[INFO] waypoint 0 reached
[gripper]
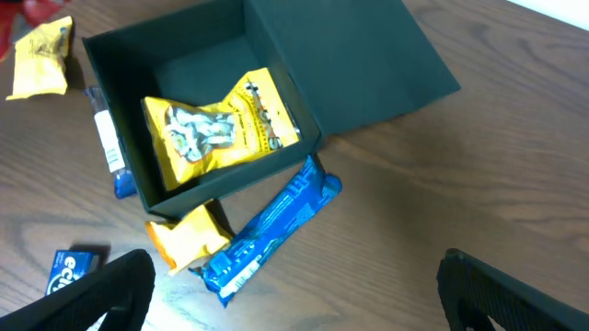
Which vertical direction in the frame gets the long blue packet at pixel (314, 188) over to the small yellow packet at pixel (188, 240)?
down
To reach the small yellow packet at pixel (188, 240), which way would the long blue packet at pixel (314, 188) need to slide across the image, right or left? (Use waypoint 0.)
left
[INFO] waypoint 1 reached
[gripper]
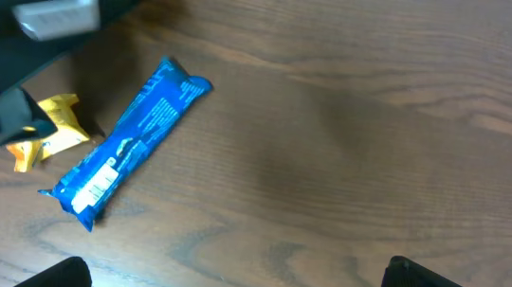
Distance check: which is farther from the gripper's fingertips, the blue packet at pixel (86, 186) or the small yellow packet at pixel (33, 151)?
small yellow packet
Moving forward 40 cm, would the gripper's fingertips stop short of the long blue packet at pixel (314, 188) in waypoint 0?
no
